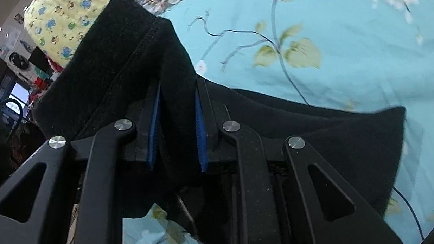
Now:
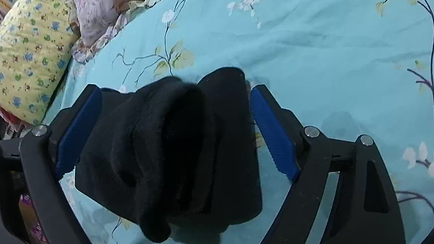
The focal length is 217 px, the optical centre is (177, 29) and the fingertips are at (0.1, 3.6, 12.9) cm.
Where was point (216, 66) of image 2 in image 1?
[359, 84]
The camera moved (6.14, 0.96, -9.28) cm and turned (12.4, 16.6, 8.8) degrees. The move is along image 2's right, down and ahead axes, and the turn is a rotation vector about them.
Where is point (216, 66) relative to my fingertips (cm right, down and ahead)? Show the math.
Match in image 1: (359, 84)
Lens distortion: too large to triangulate
Depth by eye ≈ 23.8 cm
Right of the camera = (x - centre x) · depth / focal length = (216 - 177) · 23.8 / 217 = 4.3 cm
Down from the camera = (y - centre y) · depth / focal length = (66 - 29) · 23.8 / 217 = 4.1 cm
Offset = (right, down, depth) - fingertips = (4.3, 4.1, 23.8) - (0.1, 3.6, 12.9) = (4.2, 0.5, 10.9) cm
Between the fingers? no
